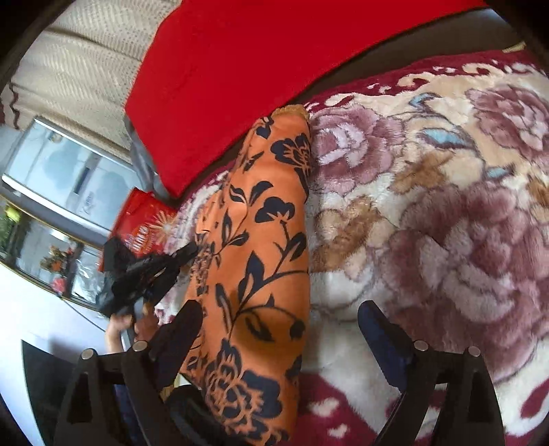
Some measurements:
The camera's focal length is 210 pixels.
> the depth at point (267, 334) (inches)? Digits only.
4.7
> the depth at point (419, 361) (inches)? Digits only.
2.1
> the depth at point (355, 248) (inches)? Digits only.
6.2
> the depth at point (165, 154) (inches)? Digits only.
26.0
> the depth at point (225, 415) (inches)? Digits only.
4.1
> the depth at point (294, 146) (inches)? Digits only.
7.5
